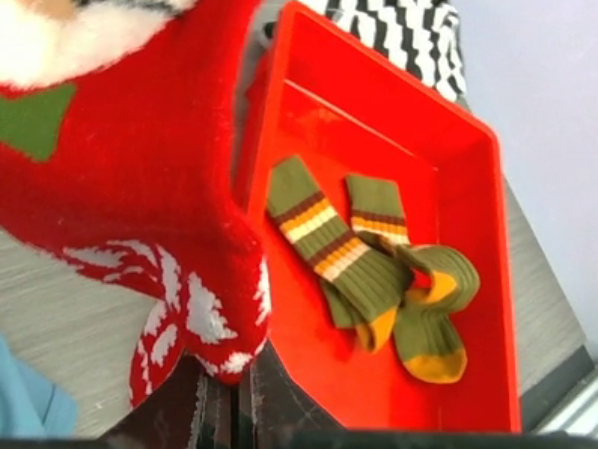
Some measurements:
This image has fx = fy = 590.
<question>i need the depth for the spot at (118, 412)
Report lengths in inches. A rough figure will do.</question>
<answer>Depth: 15 in.</answer>
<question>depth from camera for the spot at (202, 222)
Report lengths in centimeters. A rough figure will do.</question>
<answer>8 cm, roughly.</answer>
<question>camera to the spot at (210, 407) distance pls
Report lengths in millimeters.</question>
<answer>The camera is 90 mm from the spot at (210, 407).</answer>
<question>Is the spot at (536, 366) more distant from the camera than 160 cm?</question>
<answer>no</answer>
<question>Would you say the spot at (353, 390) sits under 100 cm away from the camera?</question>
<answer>yes</answer>
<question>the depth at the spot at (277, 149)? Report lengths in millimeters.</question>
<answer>That's 581 mm.</answer>
